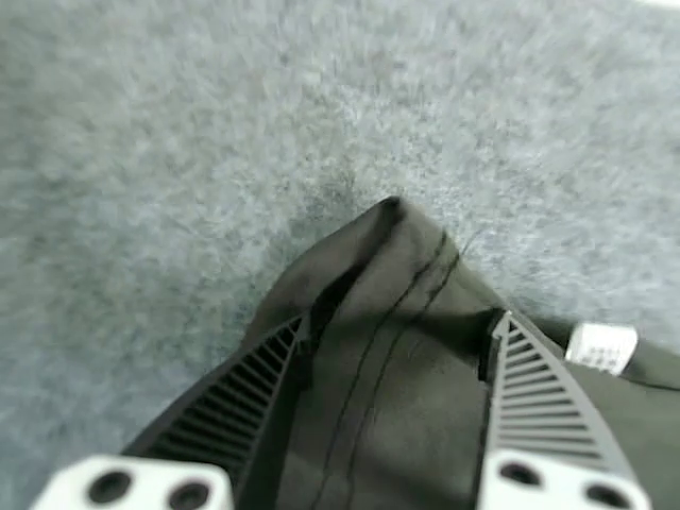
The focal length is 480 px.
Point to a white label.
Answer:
(600, 344)

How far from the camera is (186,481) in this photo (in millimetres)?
72

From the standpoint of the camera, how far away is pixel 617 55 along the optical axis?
0.199 meters

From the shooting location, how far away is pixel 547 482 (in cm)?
7.2

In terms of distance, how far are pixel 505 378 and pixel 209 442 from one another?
60 mm

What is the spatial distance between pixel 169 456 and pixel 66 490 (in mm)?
16

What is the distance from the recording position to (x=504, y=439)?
0.083 meters

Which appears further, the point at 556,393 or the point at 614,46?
the point at 614,46

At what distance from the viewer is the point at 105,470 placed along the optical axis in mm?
72

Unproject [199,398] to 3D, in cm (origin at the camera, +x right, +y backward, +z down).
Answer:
(-2.6, -9.4, 2.9)

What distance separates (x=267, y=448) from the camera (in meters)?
0.092

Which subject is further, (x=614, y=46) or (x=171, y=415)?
(x=614, y=46)

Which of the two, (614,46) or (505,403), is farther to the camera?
(614,46)

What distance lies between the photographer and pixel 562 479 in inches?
2.86

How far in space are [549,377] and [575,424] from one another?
0.046ft

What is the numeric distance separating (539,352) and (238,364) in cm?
6.7

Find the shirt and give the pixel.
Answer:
(404, 340)

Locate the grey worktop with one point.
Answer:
[160,159]

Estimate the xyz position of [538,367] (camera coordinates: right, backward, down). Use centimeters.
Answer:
(4.4, -10.3, 2.5)

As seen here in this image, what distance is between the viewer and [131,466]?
0.073 m
